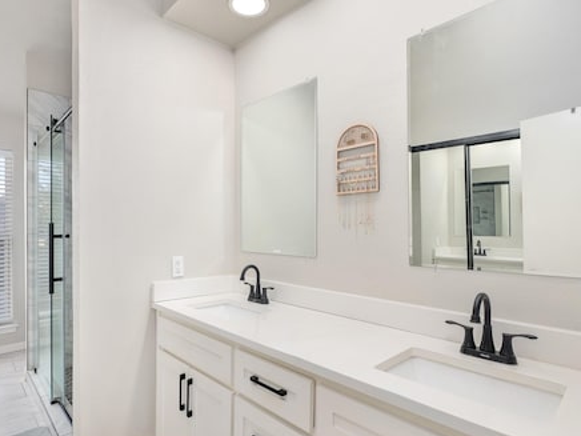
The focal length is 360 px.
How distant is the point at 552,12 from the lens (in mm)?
1202

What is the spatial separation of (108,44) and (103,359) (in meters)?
1.58

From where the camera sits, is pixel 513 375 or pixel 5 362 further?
pixel 5 362

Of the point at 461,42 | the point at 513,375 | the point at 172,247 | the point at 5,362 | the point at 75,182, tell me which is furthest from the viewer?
the point at 5,362

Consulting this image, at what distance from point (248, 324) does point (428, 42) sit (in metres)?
1.34

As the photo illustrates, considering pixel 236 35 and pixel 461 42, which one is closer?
pixel 461 42

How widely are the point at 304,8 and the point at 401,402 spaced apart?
184cm

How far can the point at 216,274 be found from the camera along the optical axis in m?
2.20

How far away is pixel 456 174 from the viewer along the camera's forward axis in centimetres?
140

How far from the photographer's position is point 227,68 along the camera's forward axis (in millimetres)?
2284

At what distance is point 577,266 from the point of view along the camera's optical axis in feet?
3.77

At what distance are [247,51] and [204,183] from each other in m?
0.87

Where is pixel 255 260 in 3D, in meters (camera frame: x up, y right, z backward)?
(-0.26, -0.22, -2.16)

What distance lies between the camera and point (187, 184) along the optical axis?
206 cm

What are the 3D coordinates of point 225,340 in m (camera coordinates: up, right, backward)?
(-0.49, -0.26, -1.41)

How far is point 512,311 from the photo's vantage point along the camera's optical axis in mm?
1253

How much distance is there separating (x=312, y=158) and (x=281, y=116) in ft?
1.12

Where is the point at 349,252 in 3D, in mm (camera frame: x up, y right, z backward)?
(-161, 265, -1691)

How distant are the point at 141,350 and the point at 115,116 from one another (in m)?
1.22

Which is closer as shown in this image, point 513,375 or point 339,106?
point 513,375

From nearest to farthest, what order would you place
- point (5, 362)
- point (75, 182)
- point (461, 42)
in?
point (461, 42)
point (75, 182)
point (5, 362)

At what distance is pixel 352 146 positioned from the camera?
168 cm

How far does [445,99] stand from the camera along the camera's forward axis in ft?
4.68
